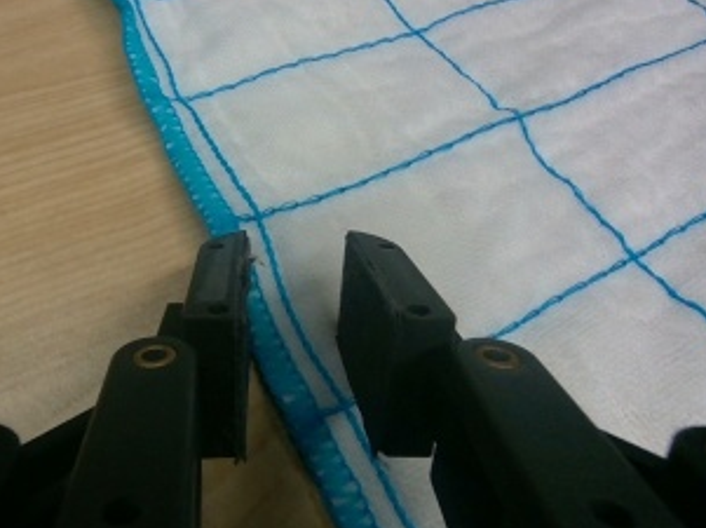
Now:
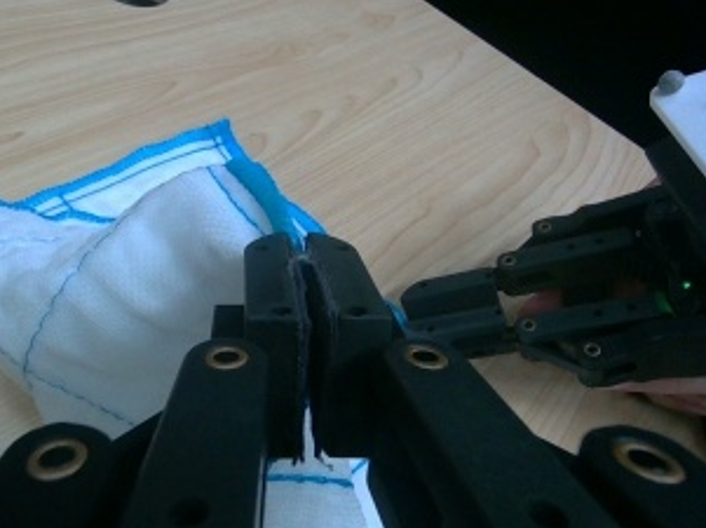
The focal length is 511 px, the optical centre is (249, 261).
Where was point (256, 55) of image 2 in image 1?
out of view
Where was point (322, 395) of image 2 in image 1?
on the gripper
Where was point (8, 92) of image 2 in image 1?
out of view
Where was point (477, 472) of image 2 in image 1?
on the gripper
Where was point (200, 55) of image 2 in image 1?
out of view
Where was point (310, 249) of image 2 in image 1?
on the gripper
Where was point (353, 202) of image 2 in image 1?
out of view
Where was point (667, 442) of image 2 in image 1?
on the gripper
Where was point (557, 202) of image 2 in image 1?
out of view
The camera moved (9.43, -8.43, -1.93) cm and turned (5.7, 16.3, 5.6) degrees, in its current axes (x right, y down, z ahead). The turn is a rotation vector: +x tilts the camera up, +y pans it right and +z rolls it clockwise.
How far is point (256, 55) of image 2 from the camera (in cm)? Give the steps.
Same point in image 1: out of view, so can't triangulate
Depth by eye ~ 35.0 cm
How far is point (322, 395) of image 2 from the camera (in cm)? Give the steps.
Same point in image 1: it moves with the camera, so can't triangulate
Depth by eye ~ 8.1 cm
